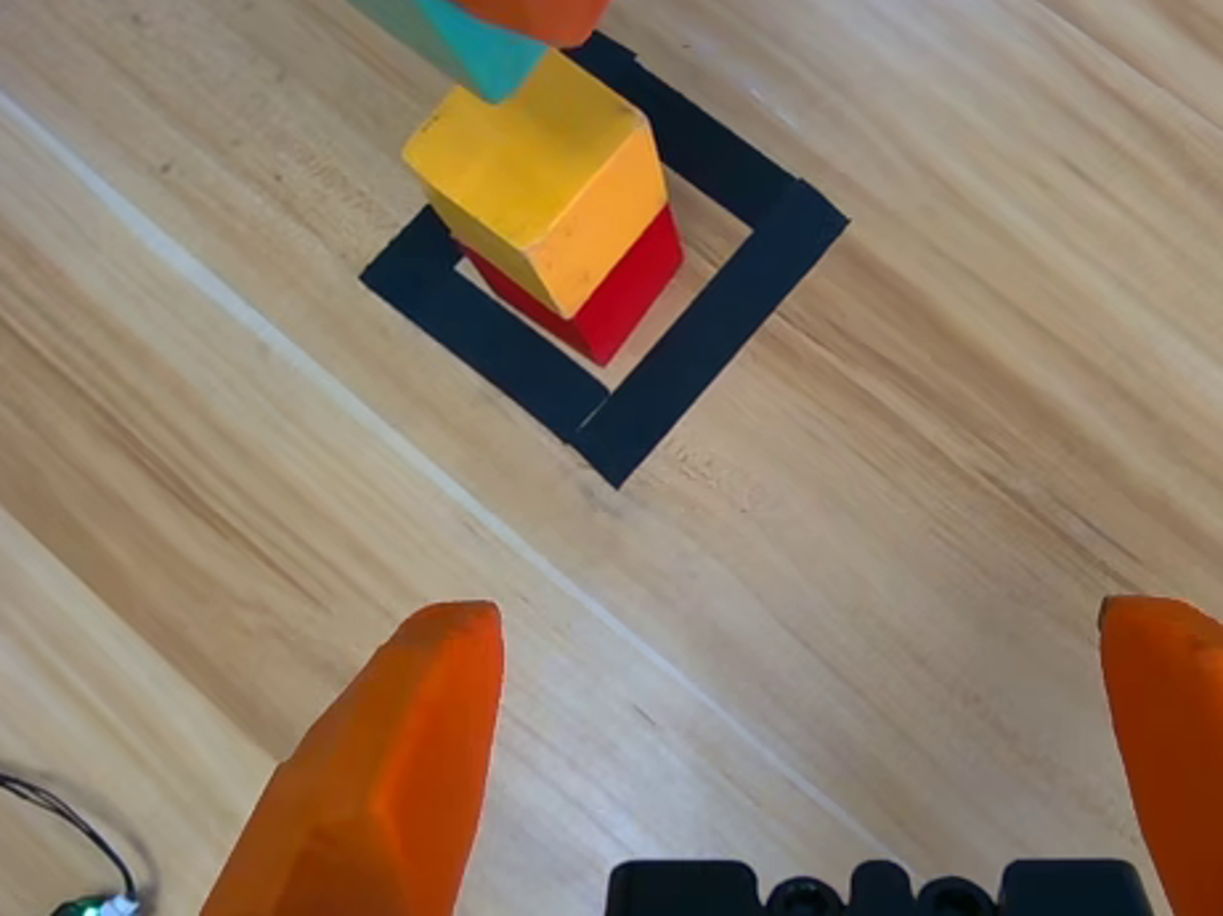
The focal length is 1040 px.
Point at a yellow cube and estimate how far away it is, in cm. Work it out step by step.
Pixel: (545, 181)
Endpoints: (451, 94), (631, 243)
Size in pixels = sqrt((631 - 451)^2 + (243 - 94)^2) = 234 px
True size ≈ 5.0 cm
Depth = focal length * true size / size in pixels = 1040 * 5.0 / 234 = 22.2 cm
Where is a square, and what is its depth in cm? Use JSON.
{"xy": [616, 428], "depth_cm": 29.4}
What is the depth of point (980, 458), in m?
0.29
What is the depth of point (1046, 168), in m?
0.30
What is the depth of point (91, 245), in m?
0.31
